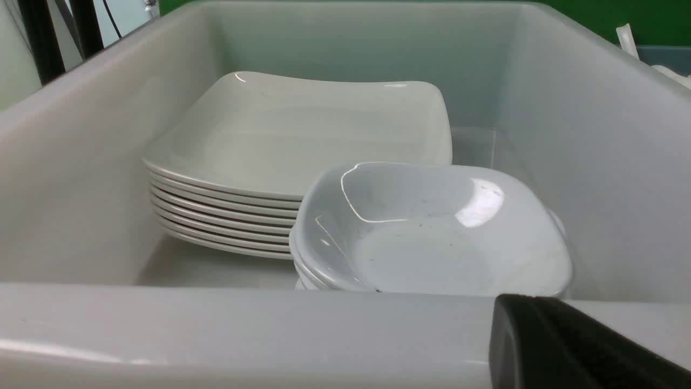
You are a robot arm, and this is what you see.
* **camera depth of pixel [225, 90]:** 50.6cm
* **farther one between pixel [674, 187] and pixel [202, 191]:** pixel [202, 191]
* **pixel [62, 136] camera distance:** 30.8cm
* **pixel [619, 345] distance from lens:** 9.1cm
